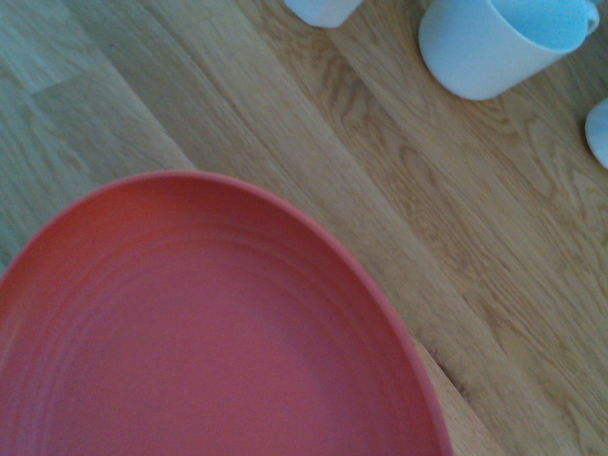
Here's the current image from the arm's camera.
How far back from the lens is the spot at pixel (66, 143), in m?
0.312 metres

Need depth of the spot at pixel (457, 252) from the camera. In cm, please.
40.6 centimetres

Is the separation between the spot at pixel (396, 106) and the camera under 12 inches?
Nope

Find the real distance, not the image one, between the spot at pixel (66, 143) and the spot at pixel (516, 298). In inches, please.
12.4 inches

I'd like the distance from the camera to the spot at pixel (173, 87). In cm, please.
35.0 centimetres

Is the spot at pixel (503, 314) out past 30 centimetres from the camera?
Yep

